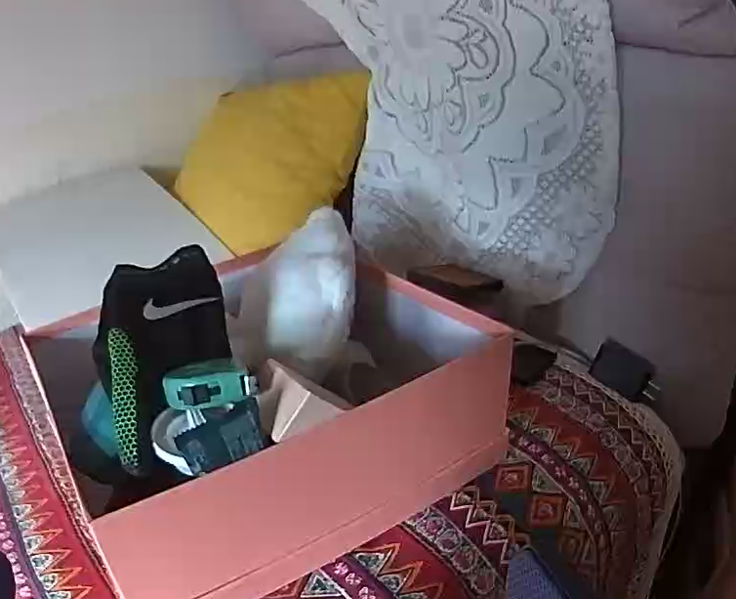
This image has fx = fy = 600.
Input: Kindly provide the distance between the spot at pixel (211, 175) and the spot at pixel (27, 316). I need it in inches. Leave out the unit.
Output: 14.7
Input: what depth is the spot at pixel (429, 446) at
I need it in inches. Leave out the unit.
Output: 17.3
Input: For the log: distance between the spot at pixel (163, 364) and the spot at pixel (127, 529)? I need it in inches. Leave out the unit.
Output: 4.4
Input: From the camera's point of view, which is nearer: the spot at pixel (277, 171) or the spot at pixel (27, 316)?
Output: spot at pixel (27, 316)
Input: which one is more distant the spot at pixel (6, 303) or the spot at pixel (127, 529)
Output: spot at pixel (6, 303)
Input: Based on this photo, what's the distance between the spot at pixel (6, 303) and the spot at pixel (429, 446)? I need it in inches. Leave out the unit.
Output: 33.1
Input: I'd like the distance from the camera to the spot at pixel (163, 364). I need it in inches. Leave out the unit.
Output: 14.5
